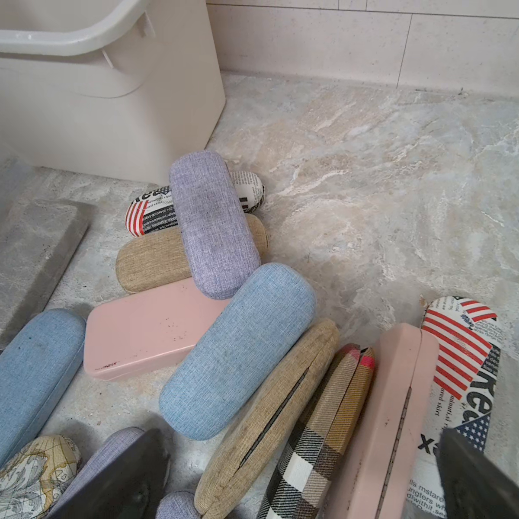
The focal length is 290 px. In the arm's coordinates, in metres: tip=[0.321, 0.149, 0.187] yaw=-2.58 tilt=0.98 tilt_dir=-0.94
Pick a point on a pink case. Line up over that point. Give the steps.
Pink case: pixel (143, 330)
Where the gripper would land: (315, 446)
Error right in the picture ≈ -0.161 m
Error up in the picture ≈ 0.090 m
Picture right, in the arm's axes = (cos(yaw), sin(yaw)) = (cos(-2.58), sin(-2.58)) = (-0.846, -0.533)
Picture up, in the arm's axes = (-sin(yaw), cos(yaw)) = (0.533, -0.846)
Move = error right · picture right + error up · picture up = -0.161 · (-0.846, -0.533) + 0.090 · (0.533, -0.846) = (0.184, 0.010) m
Target = tip + move = (0.321, 0.149) + (0.184, 0.010) = (0.505, 0.159) m
Distance to move = √(0.184² + 0.010²) = 0.184 m
Lined up before the move (within 0.02 m)? 0.184 ≥ 0.02, so no
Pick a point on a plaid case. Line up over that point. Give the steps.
Plaid case: pixel (322, 431)
Where the gripper would land: (315, 446)
Error right in the picture ≈ 0.005 m
Error up in the picture ≈ 0.008 m
Picture right, in the arm's axes = (cos(yaw), sin(yaw)) = (cos(-2.58), sin(-2.58)) = (-0.846, -0.533)
Picture up, in the arm's axes = (-sin(yaw), cos(yaw)) = (0.533, -0.846)
Move = error right · picture right + error up · picture up = 0.005 · (-0.846, -0.533) + 0.008 · (0.533, -0.846) = (0.000, -0.009) m
Target = tip + move = (0.321, 0.149) + (0.000, -0.009) = (0.321, 0.140) m
Distance to move = √(0.000² + (-0.009)²) = 0.009 m
Lined up before the move (within 0.02 m)? 0.009 < 0.02, so yes
